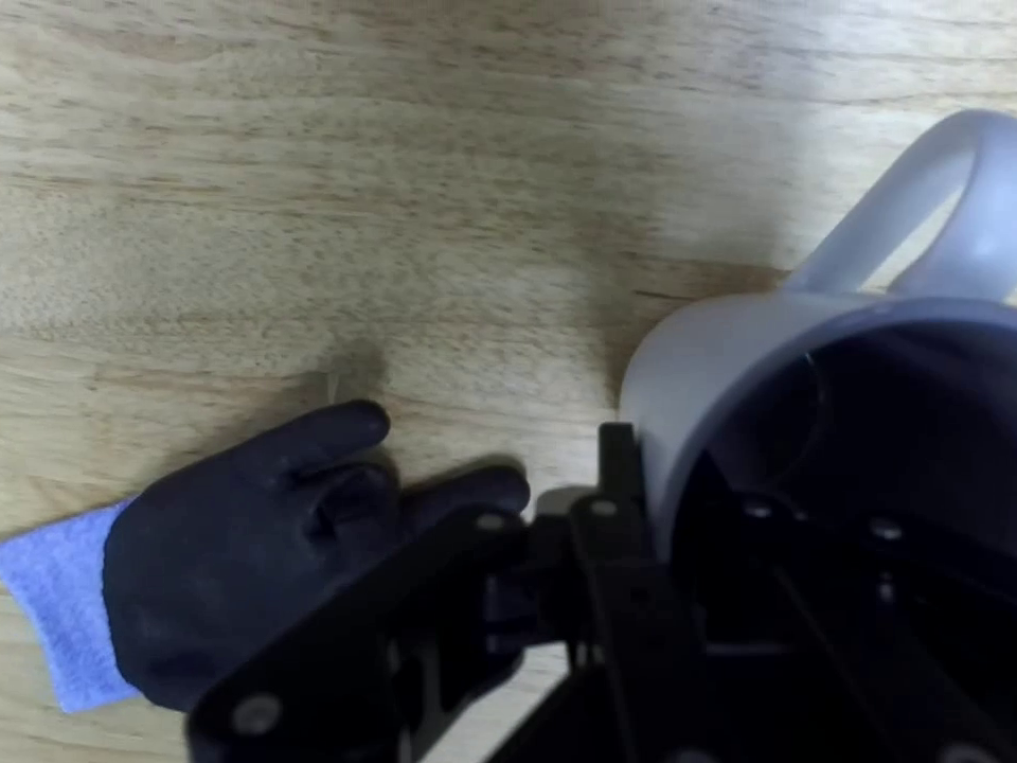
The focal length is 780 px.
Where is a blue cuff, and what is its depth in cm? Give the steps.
Location: (49, 560)
Edge pixels: (58, 523), (117, 701)
Apparent span = √((117 - 58)² + (701 - 523)²) = 188 px
Actual span ≈ 7.2 cm
Depth = focal length × actual span / apparent span = 780 × 7.2 / 188 = 29.9 cm
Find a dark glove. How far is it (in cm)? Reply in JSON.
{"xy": [255, 531], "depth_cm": 26.0}
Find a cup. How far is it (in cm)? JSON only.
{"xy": [906, 401], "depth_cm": 22.3}
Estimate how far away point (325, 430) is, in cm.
24.4
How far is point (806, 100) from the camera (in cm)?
23.7
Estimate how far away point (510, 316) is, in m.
0.257
